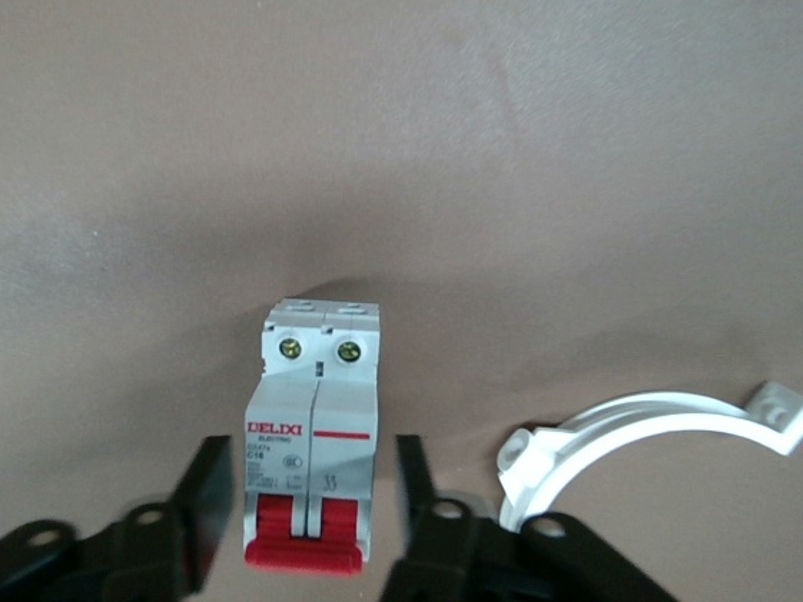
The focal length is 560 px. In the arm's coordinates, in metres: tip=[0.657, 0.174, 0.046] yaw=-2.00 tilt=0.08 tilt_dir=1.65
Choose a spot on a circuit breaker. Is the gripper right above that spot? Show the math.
Circuit breaker: at (311, 436)
Spot straight below the gripper: (311, 462)
Offset right in the picture ≈ 0.002 m
Offset up in the picture ≈ 0.014 m
Picture right, in the arm's axes = (cos(yaw), sin(yaw)) = (cos(-2.00), sin(-2.00)) = (-0.416, -0.909)
Picture up, in the arm's axes = (-sin(yaw), cos(yaw)) = (0.909, -0.416)
Move = offset right × picture right + offset up × picture up = 0.002 × (-0.416, -0.909) + 0.014 × (0.909, -0.416) = (0.012, -0.008) m
Target = tip + move = (0.657, 0.174) + (0.012, -0.008) = (0.669, 0.166) m
Length of the move = √(0.012² + (-0.008)²) = 0.014 m
Lined up (within 0.02 m)? 0.014 < 0.02, so yes
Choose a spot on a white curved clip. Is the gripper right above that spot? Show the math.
White curved clip: at (616, 433)
Spot straight below the gripper: (311, 462)
Offset right in the picture ≈ 0.103 m
Offset up in the picture ≈ -0.006 m (as if seen from straight overhead; perspective puts the point's pixel above the landing spot)
Picture right, in the arm's axes = (cos(yaw), sin(yaw)) = (cos(-2.00), sin(-2.00)) = (-0.416, -0.909)
Picture up, in the arm's axes = (-sin(yaw), cos(yaw)) = (0.909, -0.416)
Move = offset right × picture right + offset up × picture up = 0.103 × (-0.416, -0.909) + (-0.006) × (0.909, -0.416) = (-0.048, -0.091) m
Target = tip + move = (0.657, 0.174) + (-0.048, -0.091) = (0.609, 0.083) m
Length of the move = √((-0.048)² + (-0.091)²) = 0.103 m
Lined up (within 0.02 m)? 0.103 ≥ 0.02, so no
